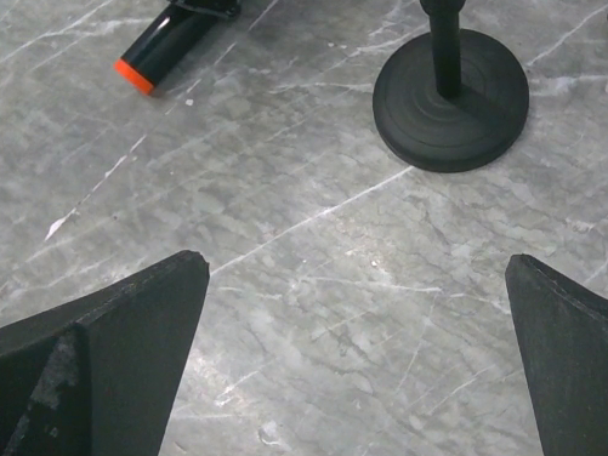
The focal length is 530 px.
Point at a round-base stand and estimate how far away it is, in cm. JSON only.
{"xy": [447, 135], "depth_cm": 35.8}
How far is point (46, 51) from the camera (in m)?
0.466
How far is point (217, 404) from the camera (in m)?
0.339
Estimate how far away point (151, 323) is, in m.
0.115
